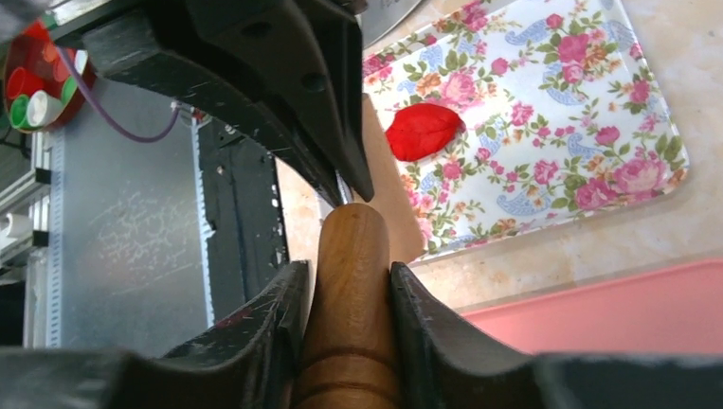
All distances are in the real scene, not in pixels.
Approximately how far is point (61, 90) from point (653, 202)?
0.92m

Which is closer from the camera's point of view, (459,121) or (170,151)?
(459,121)

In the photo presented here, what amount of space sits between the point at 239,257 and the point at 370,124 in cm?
33.0

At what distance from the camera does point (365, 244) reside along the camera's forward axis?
145mm

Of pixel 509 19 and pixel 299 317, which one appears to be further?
pixel 509 19

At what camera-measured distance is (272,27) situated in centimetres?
10.0

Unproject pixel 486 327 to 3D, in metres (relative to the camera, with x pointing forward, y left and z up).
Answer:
(0.327, -0.101, -0.099)

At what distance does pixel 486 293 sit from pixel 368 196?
192 mm

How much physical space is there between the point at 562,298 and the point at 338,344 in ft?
0.84

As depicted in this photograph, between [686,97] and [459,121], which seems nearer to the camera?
[686,97]

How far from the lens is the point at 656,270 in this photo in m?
0.28

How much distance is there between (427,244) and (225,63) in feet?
0.90

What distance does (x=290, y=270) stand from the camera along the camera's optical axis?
13.0 centimetres

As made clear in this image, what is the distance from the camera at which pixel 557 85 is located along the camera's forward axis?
33.2cm

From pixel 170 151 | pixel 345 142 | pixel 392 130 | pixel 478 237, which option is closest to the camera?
pixel 345 142

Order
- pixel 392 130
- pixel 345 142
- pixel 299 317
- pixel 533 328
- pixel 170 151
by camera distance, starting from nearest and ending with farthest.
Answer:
pixel 299 317, pixel 345 142, pixel 533 328, pixel 392 130, pixel 170 151

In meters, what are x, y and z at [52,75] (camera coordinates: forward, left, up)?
(0.770, 0.585, 0.245)

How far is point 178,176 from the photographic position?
0.56 m

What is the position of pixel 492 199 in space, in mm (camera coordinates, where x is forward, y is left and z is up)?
(343, -109, 4)

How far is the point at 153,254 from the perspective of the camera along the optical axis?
554mm

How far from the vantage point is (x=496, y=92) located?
1.171 feet

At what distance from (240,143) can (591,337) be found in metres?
0.42

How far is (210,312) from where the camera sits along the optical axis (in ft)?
1.58
